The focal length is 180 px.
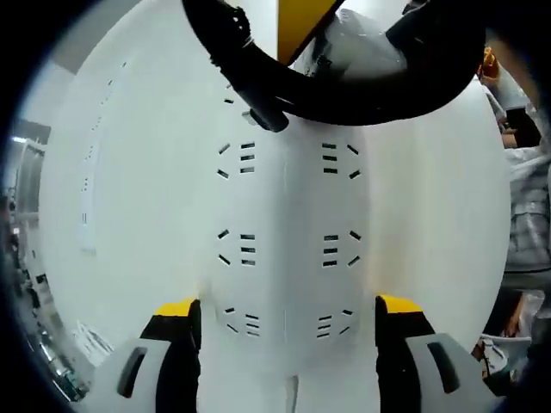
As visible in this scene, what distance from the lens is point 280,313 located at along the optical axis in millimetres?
92

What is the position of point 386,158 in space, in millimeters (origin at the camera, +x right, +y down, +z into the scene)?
(75, -43, 113)

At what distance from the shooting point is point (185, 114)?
0.11m

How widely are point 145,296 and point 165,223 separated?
0.263 ft

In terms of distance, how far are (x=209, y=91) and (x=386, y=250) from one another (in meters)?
0.18

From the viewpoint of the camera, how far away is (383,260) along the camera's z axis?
0.12m

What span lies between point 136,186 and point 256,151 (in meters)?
0.12

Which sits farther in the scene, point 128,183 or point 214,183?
point 128,183

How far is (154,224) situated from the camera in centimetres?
11.9

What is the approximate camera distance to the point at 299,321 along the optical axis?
9.2cm

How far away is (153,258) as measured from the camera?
121 millimetres

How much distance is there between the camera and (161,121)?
0.379 feet

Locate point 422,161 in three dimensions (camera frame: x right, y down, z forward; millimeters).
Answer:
(115, -46, 113)

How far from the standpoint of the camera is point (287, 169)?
0.09m

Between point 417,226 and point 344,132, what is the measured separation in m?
0.09

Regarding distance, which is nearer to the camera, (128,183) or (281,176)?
(281,176)

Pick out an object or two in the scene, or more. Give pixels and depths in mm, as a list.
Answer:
- white power strip (288,216): 91 mm
- white desk (129,216): 120 mm
